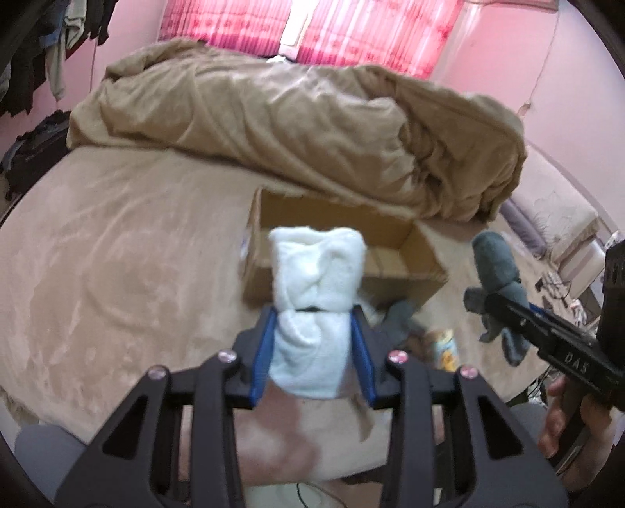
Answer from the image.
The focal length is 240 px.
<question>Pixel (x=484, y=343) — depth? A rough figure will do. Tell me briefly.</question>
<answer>Pixel (x=484, y=343) lies at roughly 321 mm from the camera.</answer>
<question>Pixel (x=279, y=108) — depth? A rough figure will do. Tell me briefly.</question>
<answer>Pixel (x=279, y=108) lies at roughly 390 mm from the camera.</answer>
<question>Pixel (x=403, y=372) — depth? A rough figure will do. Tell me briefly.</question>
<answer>Pixel (x=403, y=372) lies at roughly 66 mm from the camera.</answer>
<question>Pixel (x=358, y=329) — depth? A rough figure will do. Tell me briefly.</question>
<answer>Pixel (x=358, y=329) lies at roughly 99 mm from the camera.</answer>
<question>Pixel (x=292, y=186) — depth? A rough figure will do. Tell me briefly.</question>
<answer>Pixel (x=292, y=186) lies at roughly 445 mm from the camera.</answer>
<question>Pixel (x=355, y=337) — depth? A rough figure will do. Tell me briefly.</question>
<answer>Pixel (x=355, y=337) lies at roughly 97 mm from the camera.</answer>
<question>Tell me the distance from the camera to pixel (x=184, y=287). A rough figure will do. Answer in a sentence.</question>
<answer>The distance between the camera and pixel (x=184, y=287) comes out to 233 mm.</answer>
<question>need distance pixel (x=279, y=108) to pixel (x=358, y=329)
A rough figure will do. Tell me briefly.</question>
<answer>The Euclidean distance from pixel (x=279, y=108) to pixel (x=358, y=329) measures 427 mm.</answer>
